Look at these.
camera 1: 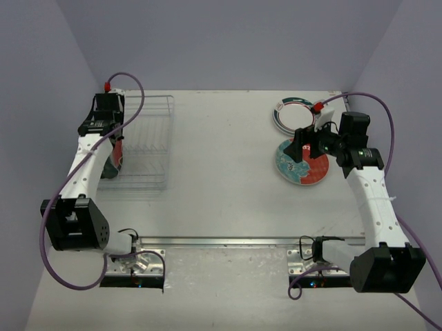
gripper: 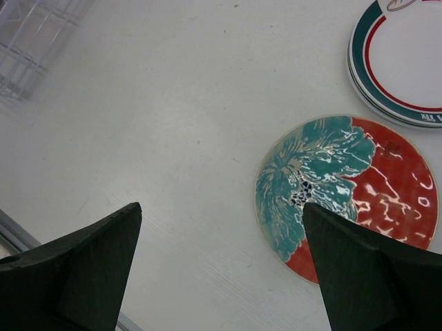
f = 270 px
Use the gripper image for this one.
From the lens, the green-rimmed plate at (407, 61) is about 35 cm away.
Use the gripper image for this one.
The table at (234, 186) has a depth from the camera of 38 cm.
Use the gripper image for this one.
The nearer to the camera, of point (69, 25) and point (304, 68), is point (304, 68).
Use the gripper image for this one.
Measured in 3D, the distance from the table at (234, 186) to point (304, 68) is 20 cm.
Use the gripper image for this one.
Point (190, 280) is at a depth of 37 cm.
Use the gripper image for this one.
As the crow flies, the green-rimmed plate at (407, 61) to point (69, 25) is 56 cm.
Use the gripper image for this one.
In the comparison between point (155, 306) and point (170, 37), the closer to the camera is point (155, 306).
